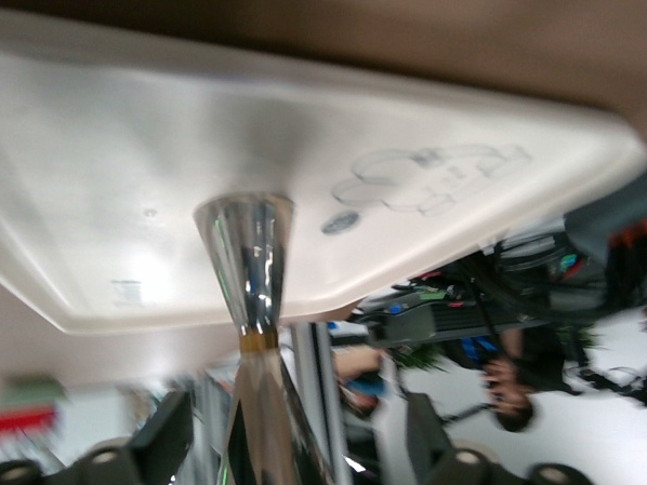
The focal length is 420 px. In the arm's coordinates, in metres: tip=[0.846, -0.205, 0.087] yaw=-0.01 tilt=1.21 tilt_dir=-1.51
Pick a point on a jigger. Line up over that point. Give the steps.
Jigger: pixel (274, 474)
Going straight down, the gripper lands at: (265, 221)
Gap right in the image ≈ -0.007 m (as if seen from straight overhead; perspective puts the point's pixel right of the landing spot)
Gap up in the image ≈ 0.035 m (as if seen from straight overhead; perspective puts the point's pixel below the landing spot)
Image right, in the arm's axes = (cos(yaw), sin(yaw)) = (cos(-0.01), sin(-0.01)) = (1.000, -0.010)
Image up, in the arm's axes = (-sin(yaw), cos(yaw)) = (0.010, 1.000)
Move = gap right × image right + gap up × image up = -0.007 × (1.000, -0.010) + 0.035 × (0.010, 1.000) = (-0.007, 0.035) m
New position = tip + move = (0.846, -0.205) + (-0.007, 0.035) = (0.839, -0.170) m
Length of the move = √((-0.007)² + 0.035²) = 0.036 m
Lined up before moving (within 0.02 m)? 0.036 ≥ 0.02, so no
